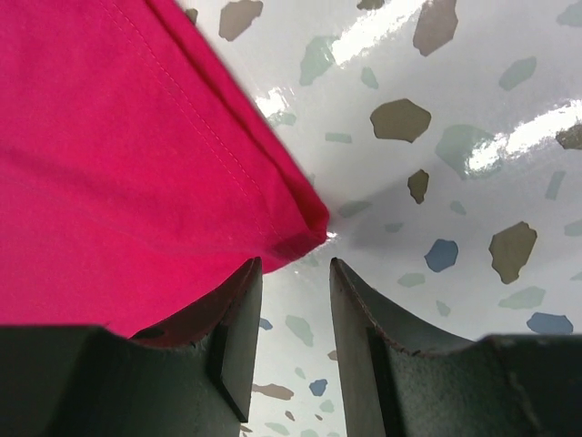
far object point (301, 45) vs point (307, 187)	point (307, 187)
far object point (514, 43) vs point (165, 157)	point (165, 157)
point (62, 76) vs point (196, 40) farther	point (62, 76)
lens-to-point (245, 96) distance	14.8 centimeters
